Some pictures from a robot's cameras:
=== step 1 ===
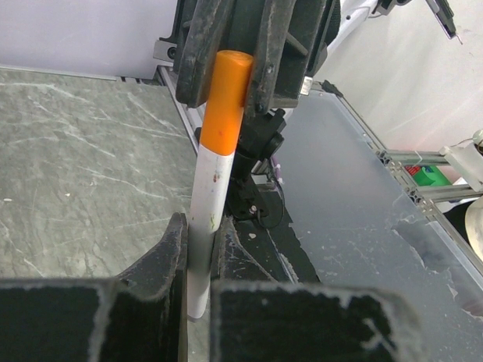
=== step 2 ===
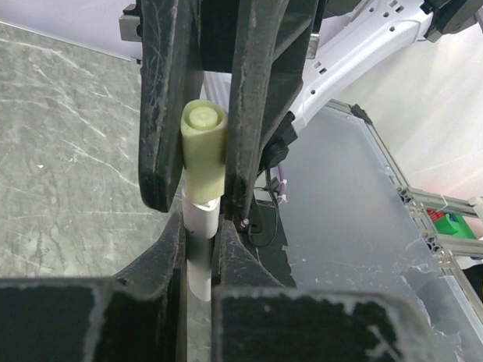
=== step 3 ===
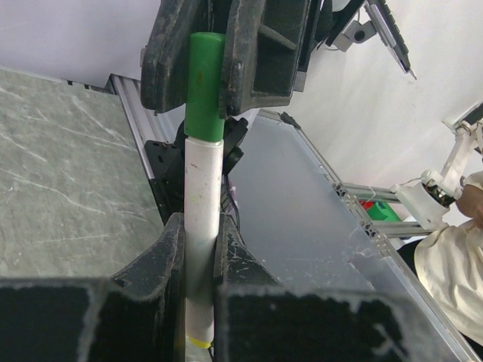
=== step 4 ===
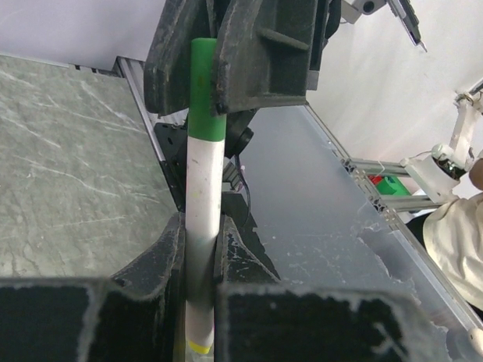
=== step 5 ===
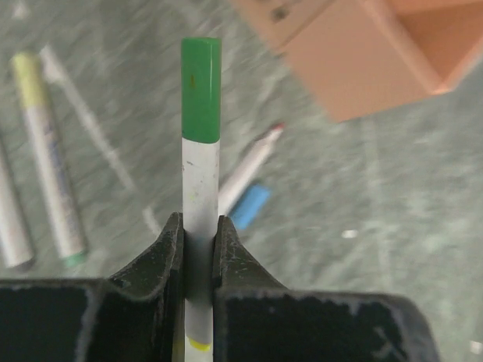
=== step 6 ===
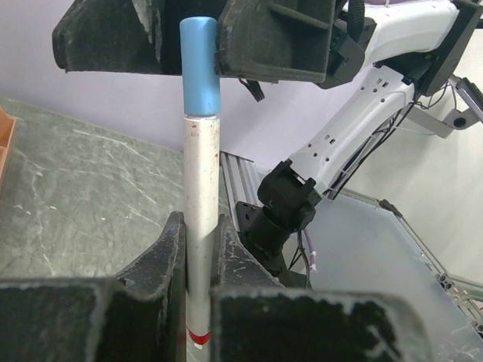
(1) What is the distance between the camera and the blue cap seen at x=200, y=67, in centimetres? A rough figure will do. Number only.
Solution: 10
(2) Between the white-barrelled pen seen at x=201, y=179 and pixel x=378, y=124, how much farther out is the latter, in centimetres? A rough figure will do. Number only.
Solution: 37
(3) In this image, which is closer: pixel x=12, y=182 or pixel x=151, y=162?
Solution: pixel x=12, y=182
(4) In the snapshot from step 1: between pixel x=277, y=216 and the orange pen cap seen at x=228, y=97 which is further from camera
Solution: pixel x=277, y=216
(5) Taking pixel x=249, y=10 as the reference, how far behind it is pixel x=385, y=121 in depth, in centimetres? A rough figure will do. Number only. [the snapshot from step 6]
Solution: 40
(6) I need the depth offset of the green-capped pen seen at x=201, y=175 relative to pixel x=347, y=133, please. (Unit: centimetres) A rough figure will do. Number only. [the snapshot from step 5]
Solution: -15
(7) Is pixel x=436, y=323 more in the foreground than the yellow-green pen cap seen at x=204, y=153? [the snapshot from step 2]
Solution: no
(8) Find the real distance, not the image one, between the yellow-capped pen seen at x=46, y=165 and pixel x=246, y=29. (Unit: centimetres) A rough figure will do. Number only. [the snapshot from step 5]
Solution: 15
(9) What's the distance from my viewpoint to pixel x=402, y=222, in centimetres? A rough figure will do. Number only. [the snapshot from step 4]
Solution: 80
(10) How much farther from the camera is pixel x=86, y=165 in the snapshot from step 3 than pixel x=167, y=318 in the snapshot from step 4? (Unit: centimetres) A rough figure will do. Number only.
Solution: 40
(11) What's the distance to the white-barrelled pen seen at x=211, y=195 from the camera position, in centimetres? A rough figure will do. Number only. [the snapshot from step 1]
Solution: 11
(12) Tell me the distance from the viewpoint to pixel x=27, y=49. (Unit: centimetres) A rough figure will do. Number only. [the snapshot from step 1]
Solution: 56
